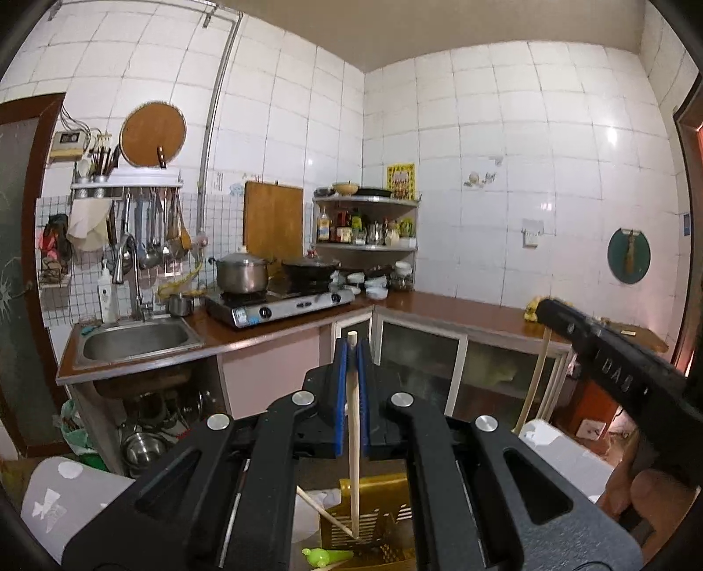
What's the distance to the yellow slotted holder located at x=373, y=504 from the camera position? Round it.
0.20 metres.
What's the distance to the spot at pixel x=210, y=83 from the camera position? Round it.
1.09 metres.
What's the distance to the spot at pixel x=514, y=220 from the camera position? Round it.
1.46 metres.
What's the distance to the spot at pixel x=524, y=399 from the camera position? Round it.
1.03 metres.
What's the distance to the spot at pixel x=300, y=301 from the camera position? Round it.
1.21 metres.
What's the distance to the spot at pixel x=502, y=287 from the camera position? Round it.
1.56 metres.
